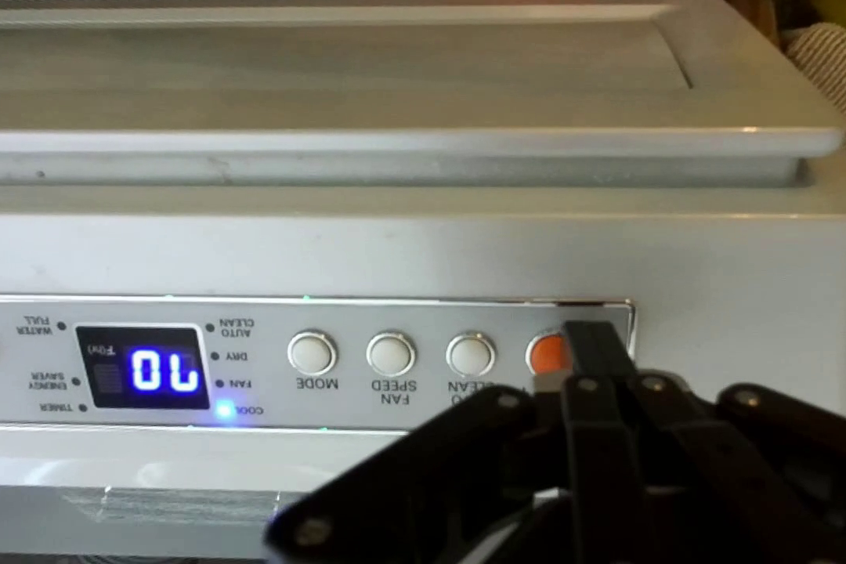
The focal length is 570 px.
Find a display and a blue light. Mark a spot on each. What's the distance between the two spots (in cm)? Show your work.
Display: at (142, 368), depth ≈ 19.1 cm
Blue light: at (225, 410), depth ≈ 19.4 cm
Gap in the image plane ≈ 3.0 cm
Depth gap = 19.4 - 19.1 = 0.3 cm
Distance = √(gap in the image plane² + depth gap²) = √(3.0² + 0.3²) = 3.0 cm
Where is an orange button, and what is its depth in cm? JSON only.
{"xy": [547, 354], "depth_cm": 18.3}
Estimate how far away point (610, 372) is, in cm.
13.6
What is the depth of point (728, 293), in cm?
17.6
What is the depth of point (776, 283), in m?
0.175
